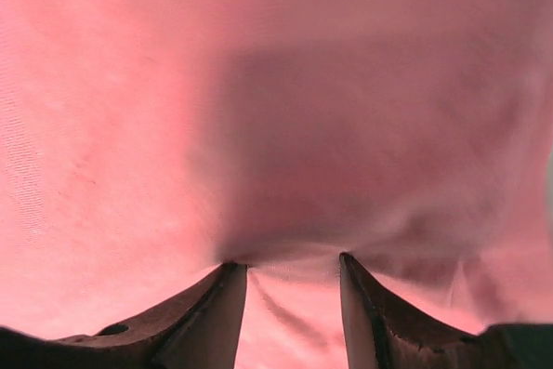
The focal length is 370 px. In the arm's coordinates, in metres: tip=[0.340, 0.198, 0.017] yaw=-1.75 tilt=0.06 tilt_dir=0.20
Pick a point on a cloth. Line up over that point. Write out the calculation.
Cloth: at (275, 135)
Going straight down, the gripper lands at: (292, 262)
Error right in the picture ≈ -0.003 m
Error up in the picture ≈ 0.056 m
Picture right, in the arm's axes = (cos(yaw), sin(yaw)) = (cos(-1.75), sin(-1.75)) = (-0.178, -0.984)
Picture up, in the arm's axes = (-sin(yaw), cos(yaw)) = (0.984, -0.178)
Move = error right * picture right + error up * picture up = -0.003 * (-0.178, -0.984) + 0.056 * (0.984, -0.178) = (0.056, -0.007) m
Target = tip + move = (0.340, 0.198) + (0.056, -0.007) = (0.396, 0.191) m
Length of the move = sqrt(0.056^2 + (-0.007)^2) = 0.056 m
Lined up before moving (within 0.02 m)? 0.056 >= 0.02, so no
